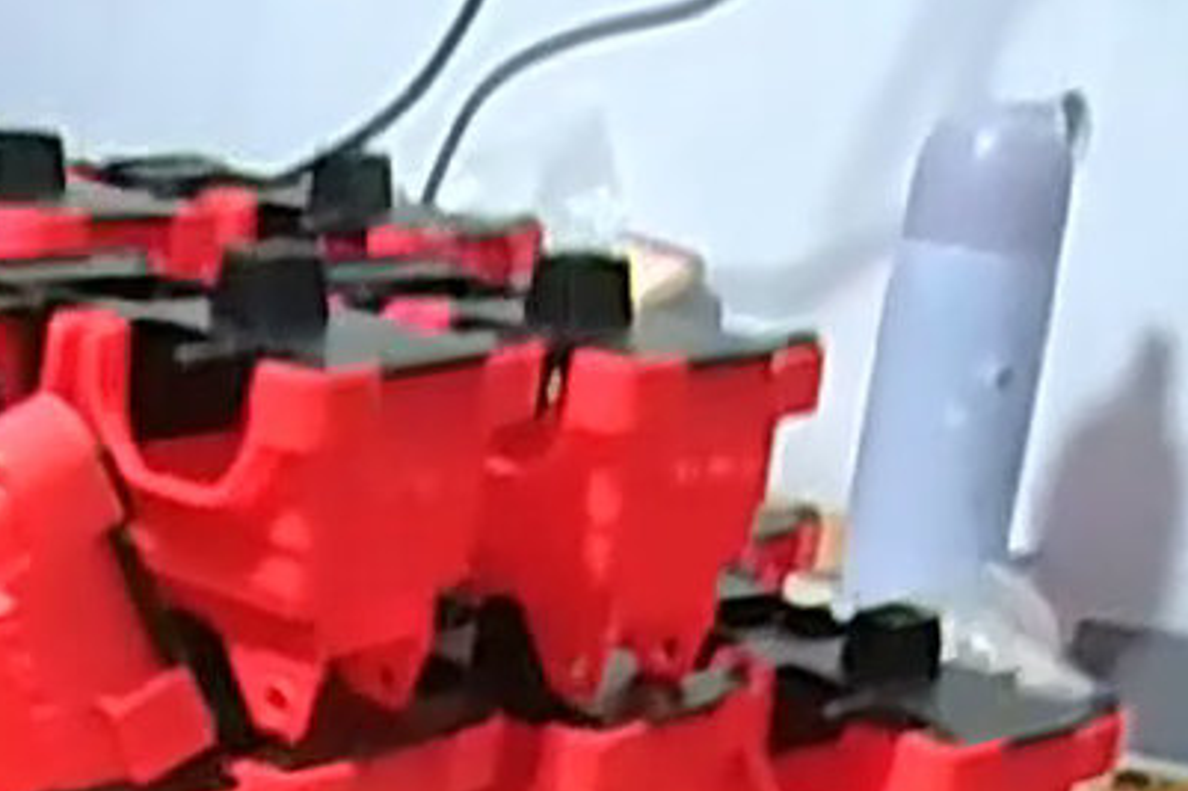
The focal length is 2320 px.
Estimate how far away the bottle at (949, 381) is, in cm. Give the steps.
Edges: (1006, 101), (919, 600)
Real span ≈ 20.2 cm
Span in the image = √((1006 - 919)² + (600 - 101)²) = 507 px
Distance from the camera = focal length × real span / span in the image = 2320 × 20.2 / 507 = 92.4 cm
